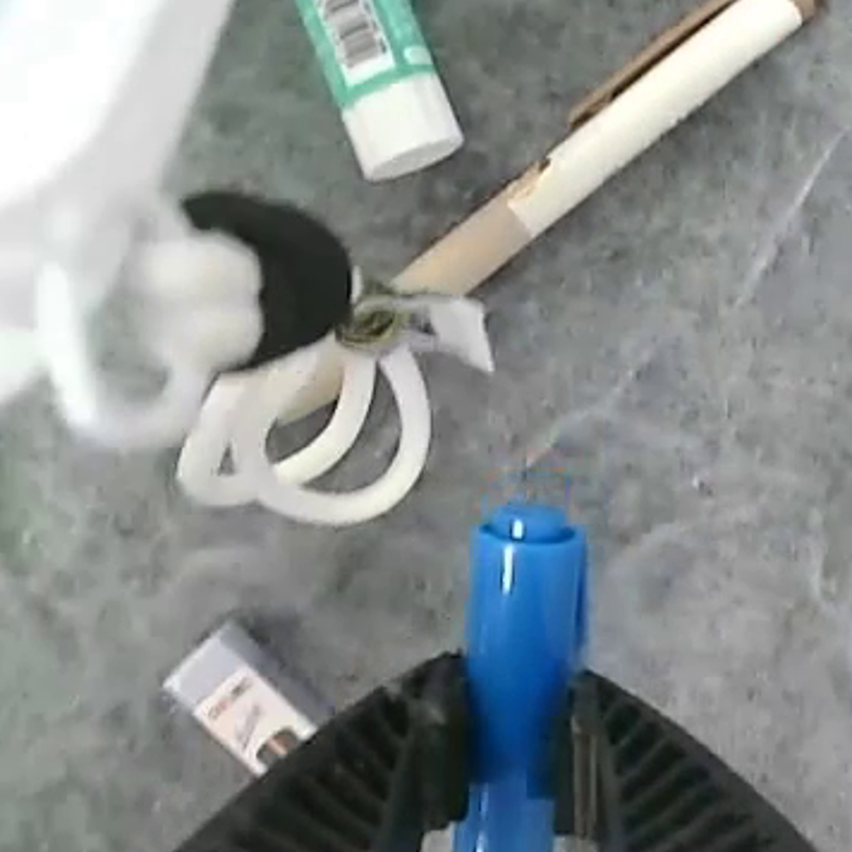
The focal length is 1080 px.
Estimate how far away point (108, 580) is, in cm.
23.3
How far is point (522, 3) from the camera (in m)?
0.207
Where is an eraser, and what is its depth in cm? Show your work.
Position in the image: (245, 692)
Endpoints: (212, 733), (273, 668)
Size in the image = sqrt((273 - 212)**2 + (733 - 668)**2) = 89 px
Physical size ~ 1.8 cm
Distance from the camera = focal length * physical size / size in the image = 1080 * 1.8 / 89 = 21.8 cm
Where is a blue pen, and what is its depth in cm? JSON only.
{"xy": [522, 587], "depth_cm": 12.7}
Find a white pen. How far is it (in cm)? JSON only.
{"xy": [628, 128], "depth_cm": 20.2}
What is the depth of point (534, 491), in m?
0.227
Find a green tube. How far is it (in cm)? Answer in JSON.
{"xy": [360, 49], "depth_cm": 19.7}
